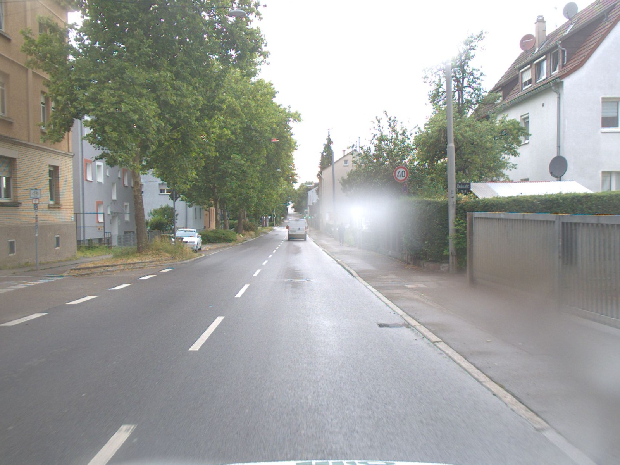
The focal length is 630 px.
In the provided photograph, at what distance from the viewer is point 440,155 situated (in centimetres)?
2712

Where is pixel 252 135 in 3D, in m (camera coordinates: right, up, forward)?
(-4.65, 7.47, 50.30)

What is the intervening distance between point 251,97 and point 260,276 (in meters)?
32.7

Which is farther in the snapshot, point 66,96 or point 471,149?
point 471,149

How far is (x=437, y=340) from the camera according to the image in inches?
340

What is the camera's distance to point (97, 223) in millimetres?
45341

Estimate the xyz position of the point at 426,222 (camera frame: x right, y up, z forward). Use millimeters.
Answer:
(3810, 313, 20378)

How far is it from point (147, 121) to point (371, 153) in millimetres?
14888

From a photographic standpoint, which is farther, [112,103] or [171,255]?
[171,255]

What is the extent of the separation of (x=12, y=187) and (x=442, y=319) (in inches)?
858

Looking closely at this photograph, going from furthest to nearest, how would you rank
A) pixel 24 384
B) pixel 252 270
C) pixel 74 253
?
pixel 74 253 > pixel 252 270 > pixel 24 384

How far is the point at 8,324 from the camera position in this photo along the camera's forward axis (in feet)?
33.4

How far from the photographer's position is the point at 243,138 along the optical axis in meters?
49.1

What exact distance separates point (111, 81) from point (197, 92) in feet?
25.7

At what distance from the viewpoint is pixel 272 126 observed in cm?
5030

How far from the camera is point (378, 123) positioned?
32.7 meters

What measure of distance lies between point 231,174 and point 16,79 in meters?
24.2

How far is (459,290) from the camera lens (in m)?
14.7

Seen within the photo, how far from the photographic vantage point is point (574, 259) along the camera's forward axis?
33.2ft

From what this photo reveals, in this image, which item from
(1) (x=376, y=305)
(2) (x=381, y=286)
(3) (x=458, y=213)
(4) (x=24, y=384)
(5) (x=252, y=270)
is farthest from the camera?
(5) (x=252, y=270)

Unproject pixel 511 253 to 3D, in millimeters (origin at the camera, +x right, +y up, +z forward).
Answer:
(4202, -423, 13050)

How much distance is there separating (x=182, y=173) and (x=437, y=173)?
12749 millimetres

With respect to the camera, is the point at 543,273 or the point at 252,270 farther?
the point at 252,270
